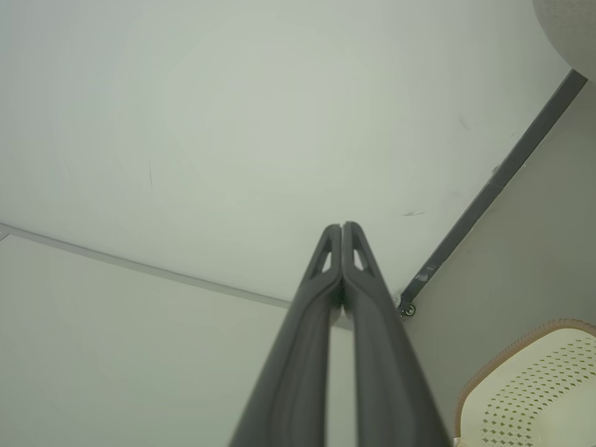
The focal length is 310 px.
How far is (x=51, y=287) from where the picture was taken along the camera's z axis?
0.900 m

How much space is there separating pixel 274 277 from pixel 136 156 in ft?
1.754

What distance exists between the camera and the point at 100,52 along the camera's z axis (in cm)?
65.8

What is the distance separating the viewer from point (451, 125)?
0.676 m

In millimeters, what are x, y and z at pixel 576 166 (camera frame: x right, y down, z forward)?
(556, -115, 555)

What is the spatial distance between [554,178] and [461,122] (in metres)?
0.230

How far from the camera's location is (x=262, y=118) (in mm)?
719

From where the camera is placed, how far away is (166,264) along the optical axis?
104.6cm

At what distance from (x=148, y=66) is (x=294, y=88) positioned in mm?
312

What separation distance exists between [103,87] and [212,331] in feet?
2.293

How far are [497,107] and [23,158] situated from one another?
1.173 metres

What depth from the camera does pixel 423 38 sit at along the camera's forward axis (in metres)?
0.581

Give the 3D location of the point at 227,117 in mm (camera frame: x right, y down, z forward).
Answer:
(-162, -247, 726)

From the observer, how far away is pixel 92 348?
2.685 ft

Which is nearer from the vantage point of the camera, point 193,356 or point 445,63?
point 445,63

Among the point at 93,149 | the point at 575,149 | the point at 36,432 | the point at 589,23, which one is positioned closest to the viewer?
the point at 589,23

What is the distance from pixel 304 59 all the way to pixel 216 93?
209mm

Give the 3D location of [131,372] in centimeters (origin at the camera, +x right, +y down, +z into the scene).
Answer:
(-42.0, 37.9, 80.9)

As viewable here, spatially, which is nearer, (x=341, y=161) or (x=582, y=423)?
(x=582, y=423)

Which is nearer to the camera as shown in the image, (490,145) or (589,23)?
(589,23)

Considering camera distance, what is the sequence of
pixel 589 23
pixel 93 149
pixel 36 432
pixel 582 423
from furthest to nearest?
pixel 93 149 → pixel 36 432 → pixel 582 423 → pixel 589 23

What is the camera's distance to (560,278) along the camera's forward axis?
0.530 m

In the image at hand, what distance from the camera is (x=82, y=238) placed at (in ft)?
3.284
